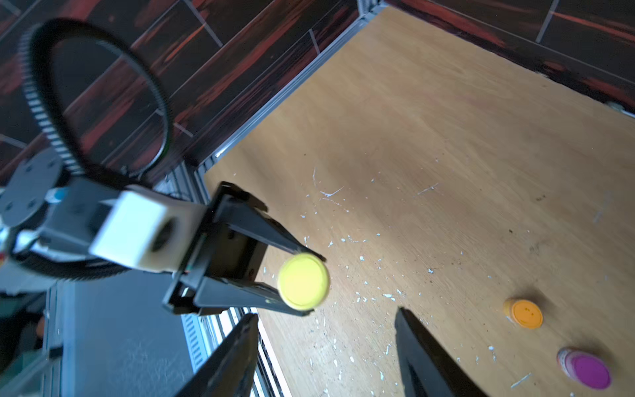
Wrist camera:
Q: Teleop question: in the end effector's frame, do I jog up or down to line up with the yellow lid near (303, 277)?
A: Down.
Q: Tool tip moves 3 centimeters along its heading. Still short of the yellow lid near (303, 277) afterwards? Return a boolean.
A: True
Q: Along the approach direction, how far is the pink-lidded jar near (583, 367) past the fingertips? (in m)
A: 0.09 meters.
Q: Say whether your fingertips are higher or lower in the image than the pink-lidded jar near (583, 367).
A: Higher.
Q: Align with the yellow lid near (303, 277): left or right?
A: Left.
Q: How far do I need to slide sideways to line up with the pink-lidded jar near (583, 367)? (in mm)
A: 304 millimeters to the right.
